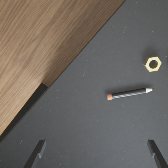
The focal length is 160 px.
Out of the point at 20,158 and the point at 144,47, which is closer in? The point at 144,47
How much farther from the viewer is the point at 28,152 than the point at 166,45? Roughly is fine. 0.15 metres
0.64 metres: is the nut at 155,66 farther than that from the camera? Nope
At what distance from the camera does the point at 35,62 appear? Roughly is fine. 1.20 metres
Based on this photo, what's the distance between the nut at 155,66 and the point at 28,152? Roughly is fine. 0.49 metres
